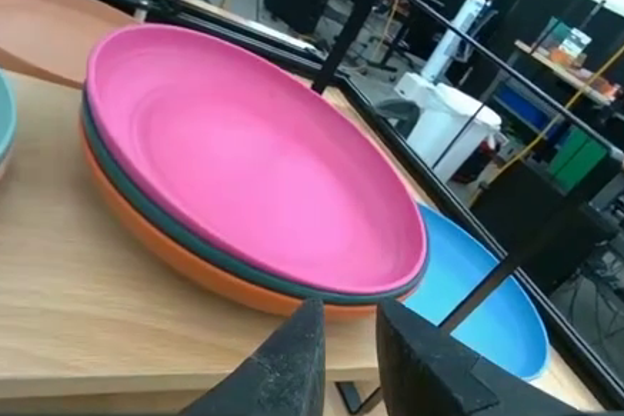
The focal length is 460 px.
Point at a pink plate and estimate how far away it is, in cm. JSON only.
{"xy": [233, 146], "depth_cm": 28.5}
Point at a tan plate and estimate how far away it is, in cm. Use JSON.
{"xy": [33, 23], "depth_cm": 40.0}
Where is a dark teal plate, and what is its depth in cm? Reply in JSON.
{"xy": [150, 210], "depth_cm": 17.4}
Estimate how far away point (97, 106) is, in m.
0.18
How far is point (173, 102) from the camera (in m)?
0.27
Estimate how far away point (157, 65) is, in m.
0.27
